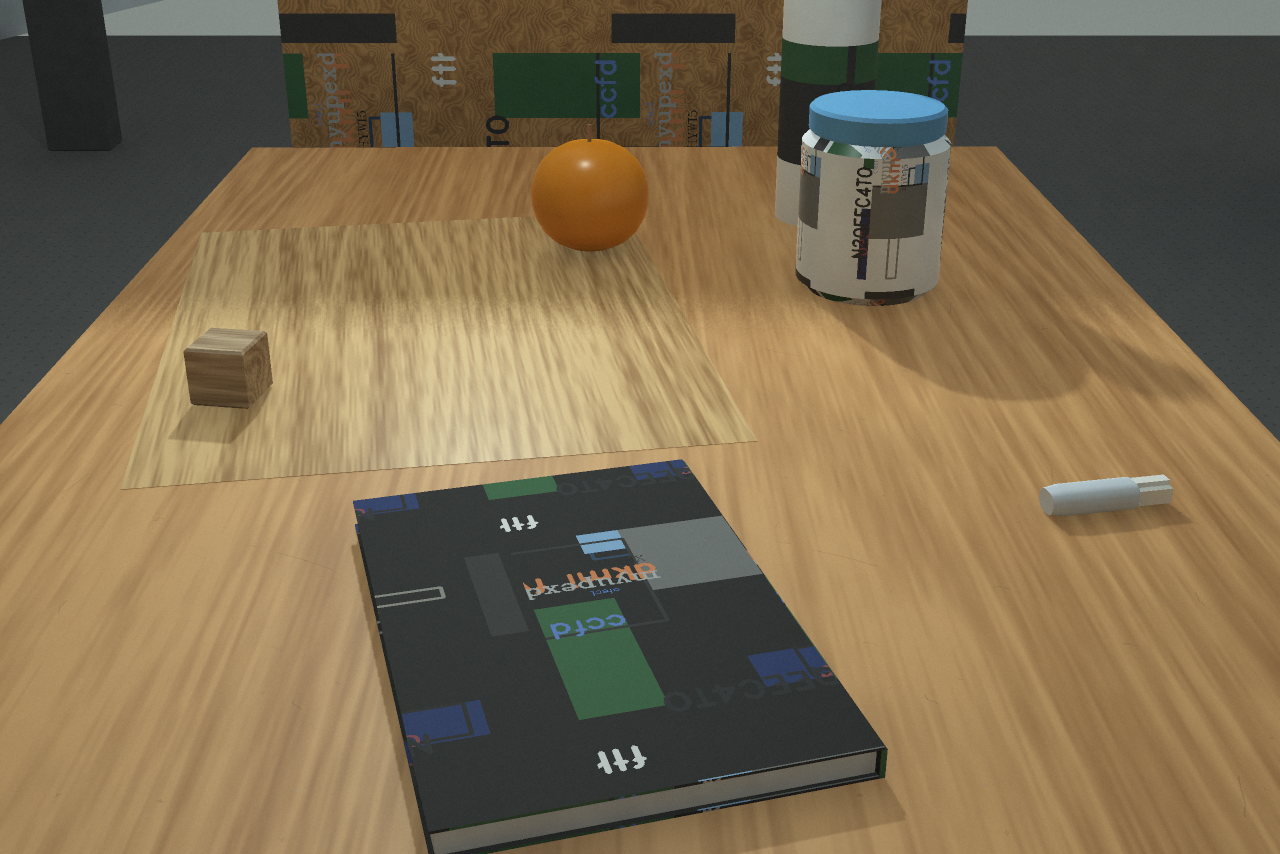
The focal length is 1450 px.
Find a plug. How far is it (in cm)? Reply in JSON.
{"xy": [1105, 495], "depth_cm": 57.8}
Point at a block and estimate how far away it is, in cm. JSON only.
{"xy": [228, 368], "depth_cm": 66.4}
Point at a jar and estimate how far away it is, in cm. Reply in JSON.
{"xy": [872, 196], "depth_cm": 76.8}
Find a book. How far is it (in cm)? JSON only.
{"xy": [594, 660], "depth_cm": 46.8}
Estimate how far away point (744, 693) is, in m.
0.452
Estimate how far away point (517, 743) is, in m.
0.429
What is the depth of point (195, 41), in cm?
505.4
